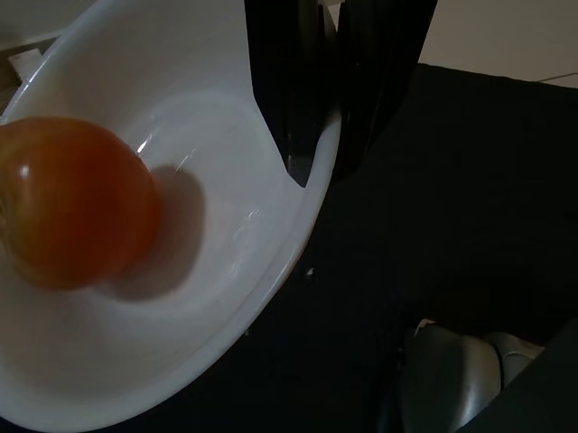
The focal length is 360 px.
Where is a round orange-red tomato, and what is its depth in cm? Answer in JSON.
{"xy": [73, 212], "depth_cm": 11.2}
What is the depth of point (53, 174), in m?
0.109
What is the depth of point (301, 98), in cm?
6.9
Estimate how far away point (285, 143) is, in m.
0.077
